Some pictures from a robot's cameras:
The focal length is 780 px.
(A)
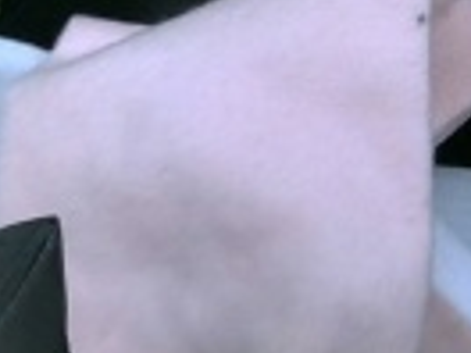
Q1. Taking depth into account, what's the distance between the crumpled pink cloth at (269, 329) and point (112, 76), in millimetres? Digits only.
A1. 53

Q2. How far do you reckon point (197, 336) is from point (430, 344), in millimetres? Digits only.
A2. 41

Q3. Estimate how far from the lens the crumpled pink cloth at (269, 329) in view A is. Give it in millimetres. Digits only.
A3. 127

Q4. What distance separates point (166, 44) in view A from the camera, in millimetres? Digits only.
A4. 140

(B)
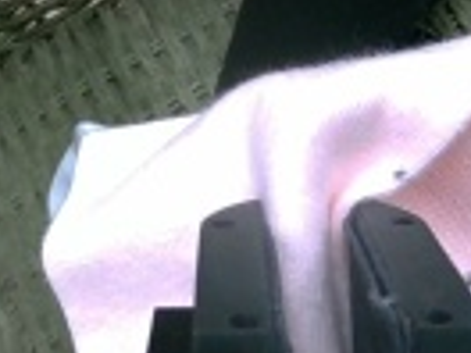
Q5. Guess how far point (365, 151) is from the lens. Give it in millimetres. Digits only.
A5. 111

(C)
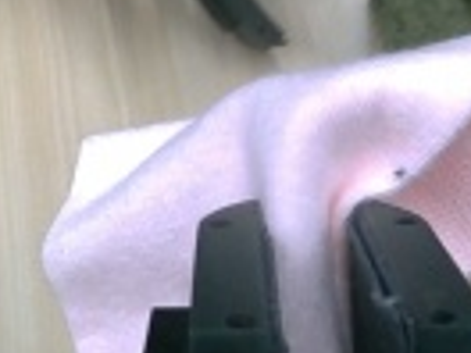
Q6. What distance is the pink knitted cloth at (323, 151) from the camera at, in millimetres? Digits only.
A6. 108

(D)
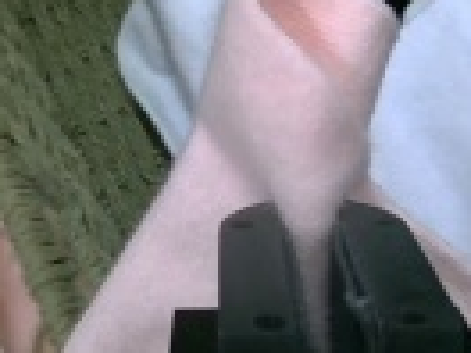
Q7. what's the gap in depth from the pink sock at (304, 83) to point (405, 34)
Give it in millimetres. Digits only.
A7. 149

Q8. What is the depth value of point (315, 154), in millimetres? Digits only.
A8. 107

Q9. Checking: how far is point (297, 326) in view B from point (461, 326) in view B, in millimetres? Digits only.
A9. 26

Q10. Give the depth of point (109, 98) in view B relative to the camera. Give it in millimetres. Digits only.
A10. 299

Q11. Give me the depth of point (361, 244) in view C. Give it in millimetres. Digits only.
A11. 94

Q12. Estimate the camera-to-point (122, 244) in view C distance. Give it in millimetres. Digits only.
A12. 136

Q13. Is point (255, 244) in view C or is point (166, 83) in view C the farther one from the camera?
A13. point (166, 83) in view C

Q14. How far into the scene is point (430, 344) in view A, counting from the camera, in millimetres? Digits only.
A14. 134

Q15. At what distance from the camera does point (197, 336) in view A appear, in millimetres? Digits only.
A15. 130

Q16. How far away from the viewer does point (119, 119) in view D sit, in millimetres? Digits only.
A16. 292

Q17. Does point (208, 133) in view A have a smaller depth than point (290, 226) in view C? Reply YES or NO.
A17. NO

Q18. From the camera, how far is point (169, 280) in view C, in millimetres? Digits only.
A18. 136

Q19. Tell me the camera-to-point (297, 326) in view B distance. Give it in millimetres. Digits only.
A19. 96

